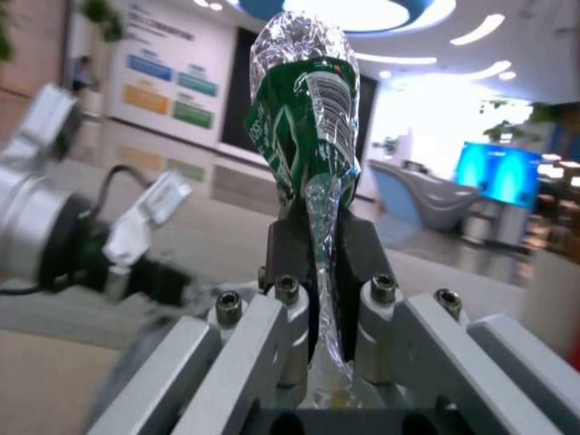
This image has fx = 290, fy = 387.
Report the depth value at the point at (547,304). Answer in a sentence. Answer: The depth of the point at (547,304) is 139 cm.
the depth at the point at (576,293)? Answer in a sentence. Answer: The distance between the camera and the point at (576,293) comes out to 130 cm.
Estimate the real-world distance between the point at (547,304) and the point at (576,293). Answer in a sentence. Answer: The segment joining the point at (547,304) and the point at (576,293) has a length of 12 cm.
